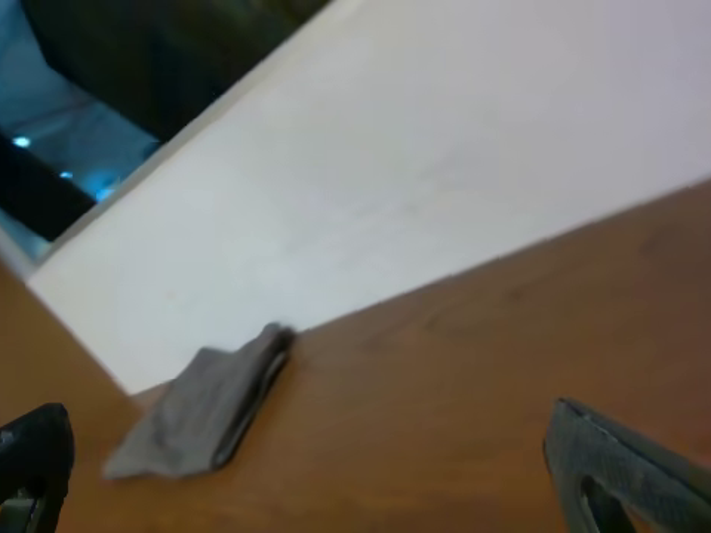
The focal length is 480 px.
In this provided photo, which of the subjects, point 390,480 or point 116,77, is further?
point 116,77

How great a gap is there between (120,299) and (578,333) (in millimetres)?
795

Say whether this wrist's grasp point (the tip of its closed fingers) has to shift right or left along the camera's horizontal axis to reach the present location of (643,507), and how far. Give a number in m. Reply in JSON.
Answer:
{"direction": "right", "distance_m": 0.052}

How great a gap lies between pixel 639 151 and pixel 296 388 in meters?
0.478

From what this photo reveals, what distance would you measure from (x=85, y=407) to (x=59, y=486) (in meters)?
1.077

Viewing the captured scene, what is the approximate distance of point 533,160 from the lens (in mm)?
553

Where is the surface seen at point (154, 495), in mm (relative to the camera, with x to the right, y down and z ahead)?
(-269, 308, 618)

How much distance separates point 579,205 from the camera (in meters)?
0.566

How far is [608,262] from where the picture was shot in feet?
1.635

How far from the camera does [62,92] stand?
0.977 metres

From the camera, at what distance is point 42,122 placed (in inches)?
40.18

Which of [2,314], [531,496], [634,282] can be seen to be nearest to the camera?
[531,496]

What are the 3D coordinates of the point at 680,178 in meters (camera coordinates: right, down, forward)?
(0.331, -0.090, 0.525)

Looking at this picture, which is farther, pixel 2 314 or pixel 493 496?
pixel 2 314

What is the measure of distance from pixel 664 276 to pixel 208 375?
627mm

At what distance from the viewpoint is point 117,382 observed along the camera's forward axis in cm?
105.4

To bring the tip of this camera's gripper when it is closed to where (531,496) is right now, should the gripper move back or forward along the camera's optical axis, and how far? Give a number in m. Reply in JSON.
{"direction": "forward", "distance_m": 0.244}

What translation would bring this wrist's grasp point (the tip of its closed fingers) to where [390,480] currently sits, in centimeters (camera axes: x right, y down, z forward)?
(3.9, 15.0, 32.4)

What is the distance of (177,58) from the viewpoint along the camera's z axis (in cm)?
86.3

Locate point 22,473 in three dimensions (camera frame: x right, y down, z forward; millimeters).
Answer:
(-55, 34, 74)

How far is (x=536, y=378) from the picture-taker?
42.5 cm

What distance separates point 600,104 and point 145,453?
72.2 centimetres

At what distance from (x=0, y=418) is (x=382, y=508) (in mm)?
849

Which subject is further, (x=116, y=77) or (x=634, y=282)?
(x=116, y=77)

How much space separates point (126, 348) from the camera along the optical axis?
3.215 feet

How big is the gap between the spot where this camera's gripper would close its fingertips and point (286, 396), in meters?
0.570

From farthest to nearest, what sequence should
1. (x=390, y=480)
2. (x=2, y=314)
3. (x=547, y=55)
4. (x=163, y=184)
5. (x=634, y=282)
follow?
(x=2, y=314) → (x=163, y=184) → (x=547, y=55) → (x=634, y=282) → (x=390, y=480)
